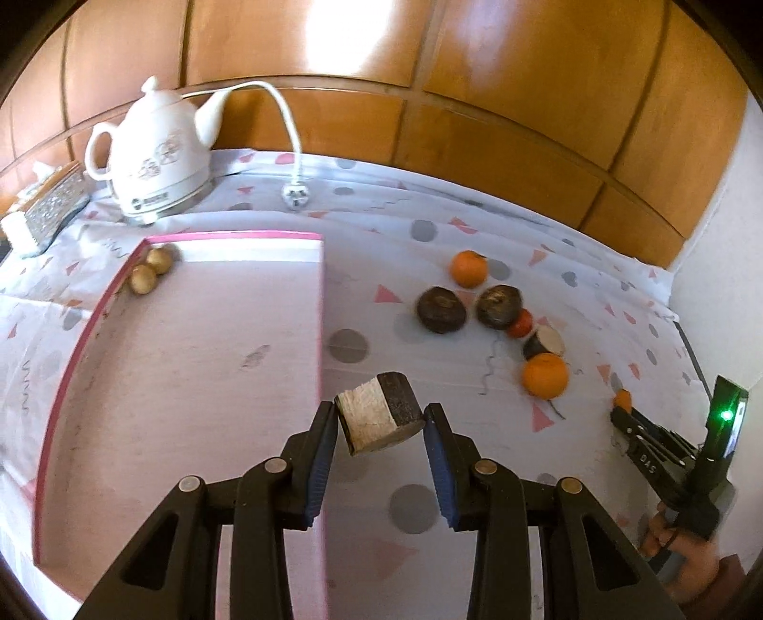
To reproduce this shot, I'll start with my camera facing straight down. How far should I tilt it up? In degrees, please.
45
